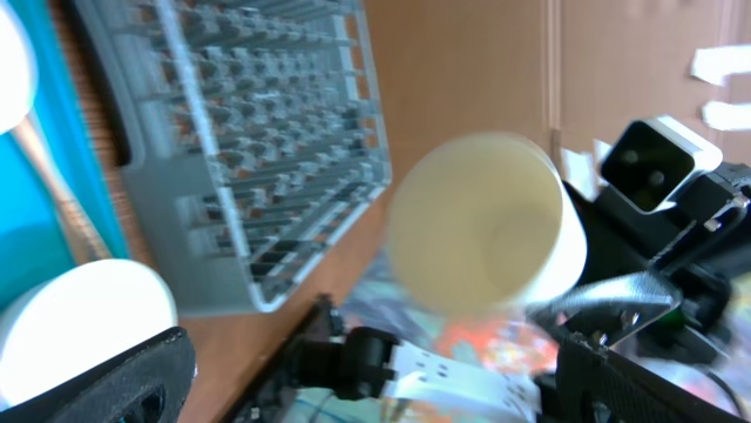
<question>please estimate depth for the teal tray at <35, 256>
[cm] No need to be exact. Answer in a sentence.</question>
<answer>The camera is separated from the teal tray at <35, 256> by 28 centimeters.</answer>
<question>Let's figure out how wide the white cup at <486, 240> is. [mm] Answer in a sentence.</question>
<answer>For the white cup at <486, 240>, the width is 75 millimeters.</answer>
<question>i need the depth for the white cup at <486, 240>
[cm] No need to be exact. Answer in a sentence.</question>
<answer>The estimated depth of the white cup at <486, 240> from the camera is 15 centimeters.</answer>
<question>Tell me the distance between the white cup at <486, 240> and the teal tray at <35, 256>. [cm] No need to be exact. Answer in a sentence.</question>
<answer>The actual distance between the white cup at <486, 240> and the teal tray at <35, 256> is close to 32 centimeters.</answer>
